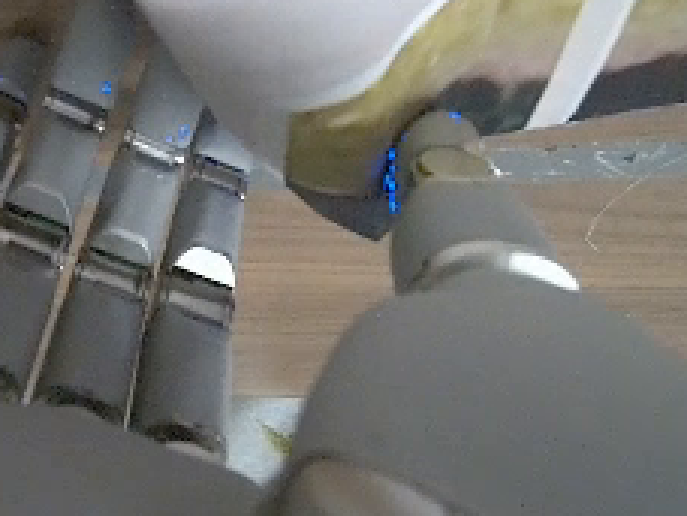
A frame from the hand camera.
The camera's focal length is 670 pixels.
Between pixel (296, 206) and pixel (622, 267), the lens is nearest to pixel (296, 206).
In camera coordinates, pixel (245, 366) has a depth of 39.4 centimeters.
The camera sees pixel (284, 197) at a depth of 24.1 centimeters.
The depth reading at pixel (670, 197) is 27.5 centimeters.
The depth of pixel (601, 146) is 23.9 centimeters.
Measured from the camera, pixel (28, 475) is 6.2 centimeters away.
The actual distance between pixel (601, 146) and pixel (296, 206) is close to 9.3 centimeters.
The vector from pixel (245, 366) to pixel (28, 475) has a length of 33.6 centimeters.
